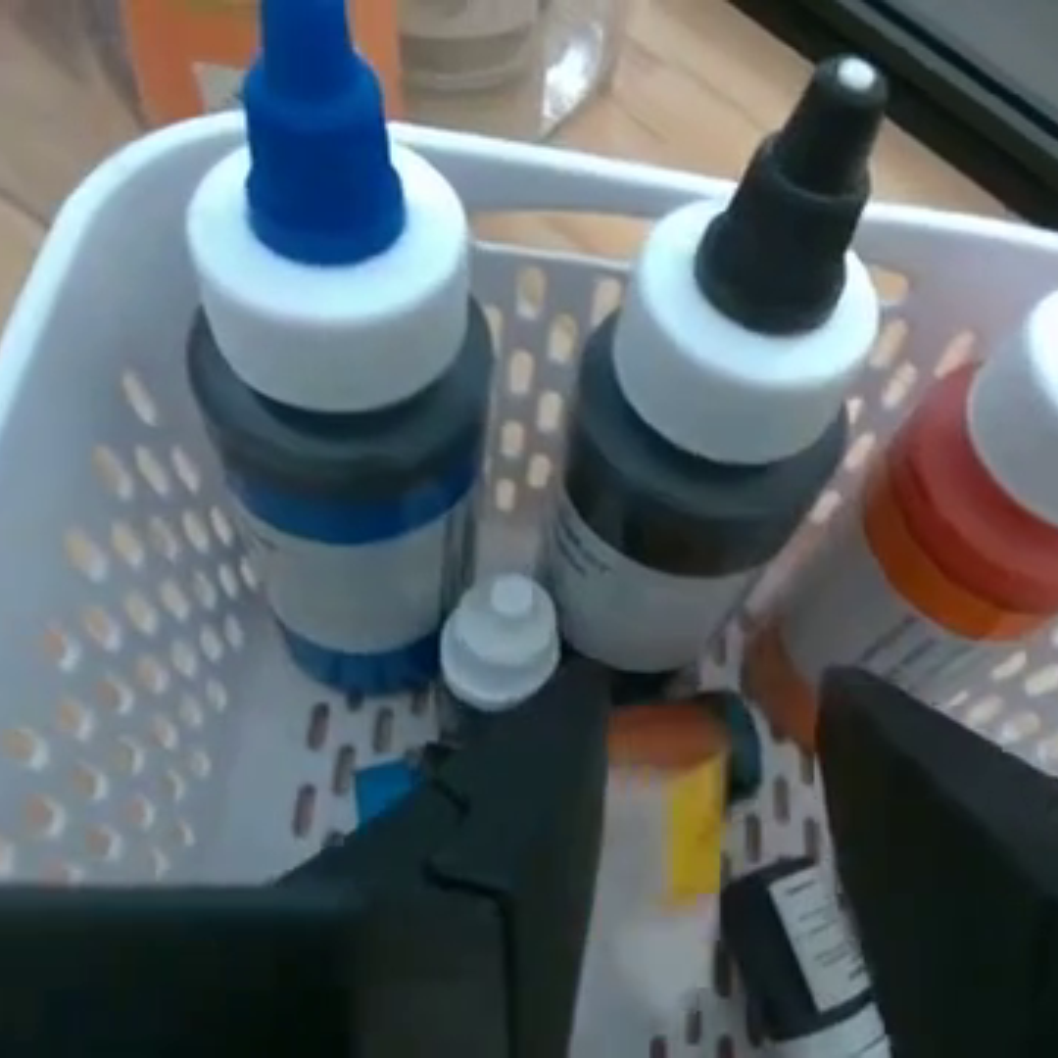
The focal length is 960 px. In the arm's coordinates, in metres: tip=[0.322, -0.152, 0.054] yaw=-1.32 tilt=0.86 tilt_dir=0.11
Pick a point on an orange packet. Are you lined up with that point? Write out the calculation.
Orange packet: pixel (680, 794)
Spot straight below the gripper: (641, 814)
Error right in the image ~ 0.007 m
Error up in the image ~ 0.003 m
Image right, in the arm's axes = (cos(yaw), sin(yaw)) = (cos(-1.32), sin(-1.32)) = (0.248, -0.969)
Image up, in the arm's axes = (-sin(yaw), cos(yaw)) = (0.969, 0.248)
Move = error right * image right + error up * image up = 0.007 * (0.248, -0.969) + 0.003 * (0.969, 0.248) = (0.005, -0.006) m
New position = tip + move = (0.322, -0.152) + (0.005, -0.006) = (0.327, -0.158) m
Length of the move = sqrt(0.005**2 + (-0.006)**2) = 0.008 m
Lined up (within 0.02 m)? 0.008 < 0.02, so yes
